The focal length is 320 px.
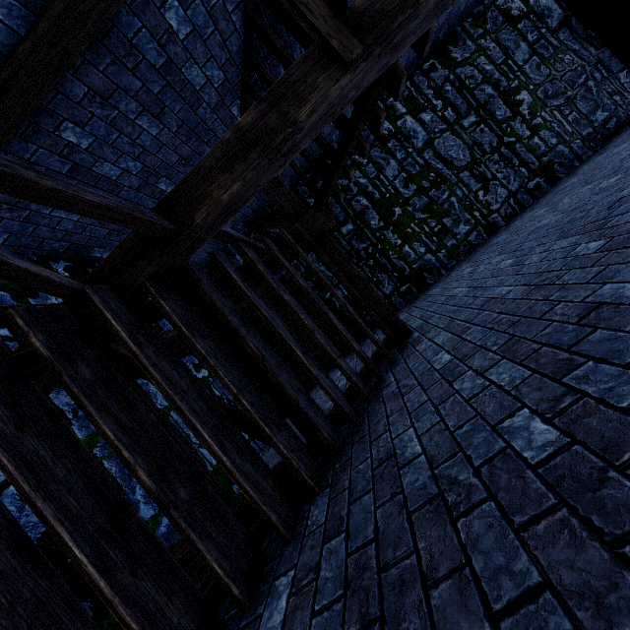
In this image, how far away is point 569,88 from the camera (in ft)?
21.9

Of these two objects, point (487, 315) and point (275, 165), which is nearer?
point (275, 165)

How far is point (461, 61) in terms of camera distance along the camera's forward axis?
6.93m

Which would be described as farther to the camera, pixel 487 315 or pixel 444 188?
pixel 444 188

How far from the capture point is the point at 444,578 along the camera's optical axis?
109cm

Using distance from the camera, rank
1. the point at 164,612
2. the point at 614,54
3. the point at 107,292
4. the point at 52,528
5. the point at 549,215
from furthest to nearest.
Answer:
the point at 614,54, the point at 549,215, the point at 107,292, the point at 164,612, the point at 52,528

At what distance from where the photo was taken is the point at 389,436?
229 centimetres

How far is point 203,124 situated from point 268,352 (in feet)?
11.1

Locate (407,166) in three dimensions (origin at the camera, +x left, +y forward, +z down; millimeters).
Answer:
(-2116, 7242, -3406)

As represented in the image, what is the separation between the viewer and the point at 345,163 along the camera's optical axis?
3.69 m

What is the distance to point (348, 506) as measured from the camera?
1.89 meters

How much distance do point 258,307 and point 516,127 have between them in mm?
7456

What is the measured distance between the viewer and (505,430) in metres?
1.49

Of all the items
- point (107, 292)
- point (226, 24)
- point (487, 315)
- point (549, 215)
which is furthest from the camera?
point (549, 215)

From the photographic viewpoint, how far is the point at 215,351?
2490 mm

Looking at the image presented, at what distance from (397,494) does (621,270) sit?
1.94 metres

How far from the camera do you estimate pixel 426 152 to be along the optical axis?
716 cm

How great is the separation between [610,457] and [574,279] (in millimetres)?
1747

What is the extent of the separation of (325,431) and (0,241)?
4186 mm

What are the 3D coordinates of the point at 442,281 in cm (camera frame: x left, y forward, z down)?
(-266, 658, -71)

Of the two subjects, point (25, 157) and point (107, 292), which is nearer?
point (107, 292)

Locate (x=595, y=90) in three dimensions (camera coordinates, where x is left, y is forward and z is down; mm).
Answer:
(-5880, 6613, -4722)

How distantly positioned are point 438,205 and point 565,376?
258 inches
